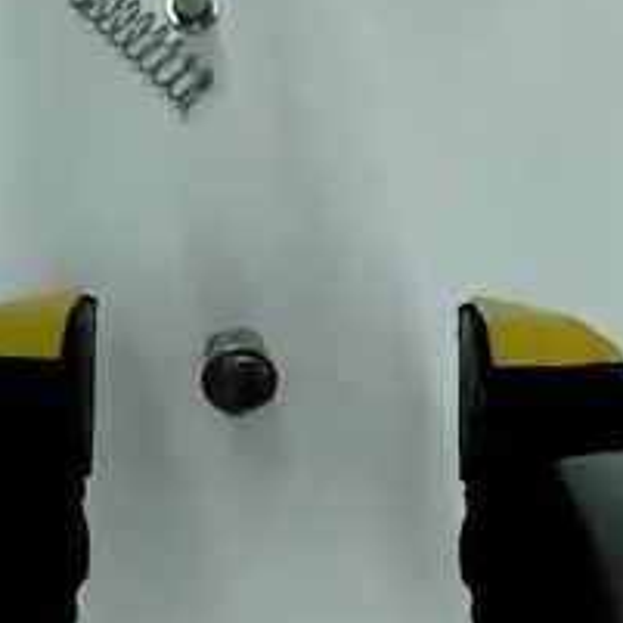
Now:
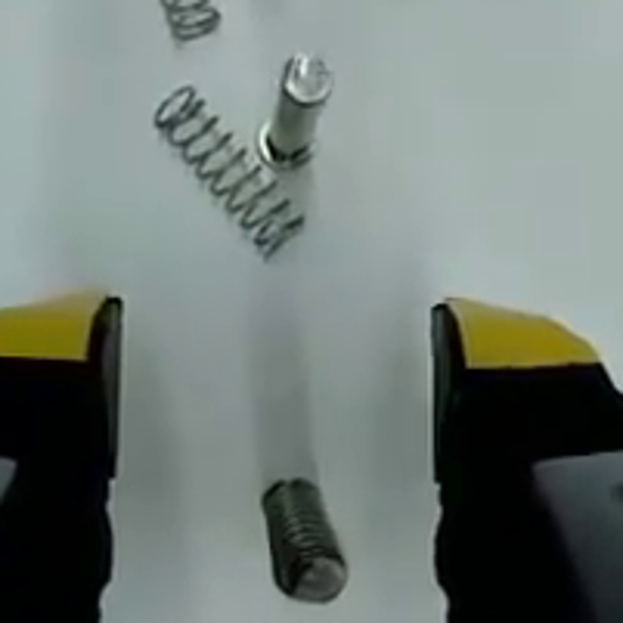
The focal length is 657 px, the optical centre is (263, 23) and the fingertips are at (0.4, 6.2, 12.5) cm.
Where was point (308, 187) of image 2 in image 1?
[216, 48]
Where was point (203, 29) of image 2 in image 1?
out of view
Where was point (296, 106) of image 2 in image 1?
out of view
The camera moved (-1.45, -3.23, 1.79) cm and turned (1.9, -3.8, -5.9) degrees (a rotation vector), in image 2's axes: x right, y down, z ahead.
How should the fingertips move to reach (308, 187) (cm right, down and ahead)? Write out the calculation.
Same point in image 1: (216, 48)
Lens distortion: small
With the camera's turn undone = (216, 48) rotated by (-1.9, 3.8, 5.9) degrees = (256, 67)
Parallax in y = 67 - 187 = -120 px
Pixels from centre = 67 - 23 = 44 px
Depth = (focal length · move down - pixels from centre · move ahead) / parallax = (657 · (-3.23) - 44 · 1.79) / (-120) = (-2122.11 - 78.76) / (-120) = -2200.87 / (-120) = 18.3 cm
Right of the camera = (x - centre x) · depth / focal length = (308 - 263) · 18.3 / 657 = 1.3 cm
Down from the camera = (y - centre y) · depth / focal length = (187 - 23) · 18.3 / 657 = 4.6 cm
Offset = (right, down, depth) - fingertips = (1.3, 4.6, 18.3) - (0.4, 6.2, 12.5) = (0.9, -1.6, 5.8) cm
Would closing now pinch that exact spot? no
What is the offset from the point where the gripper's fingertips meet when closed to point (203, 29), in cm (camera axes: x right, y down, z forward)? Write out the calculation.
Same point in image 1: out of view, so can't triangulate
Depth ≈ 20.5 cm
Right of the camera = (x - centre x) · depth / focal length = (203 - 263) · 20.5 / 657 = -1.9 cm
Down from the camera = (y - centre y) · depth / focal length = (29 - 23) · 20.5 / 657 = 0.2 cm
Offset = (right, down, depth) - fingertips = (-1.9, 0.2, 20.5) - (0.4, 6.2, 12.5) = (-2.3, -6.0, 8.0) cm
Would closing now pinch that exact spot? no
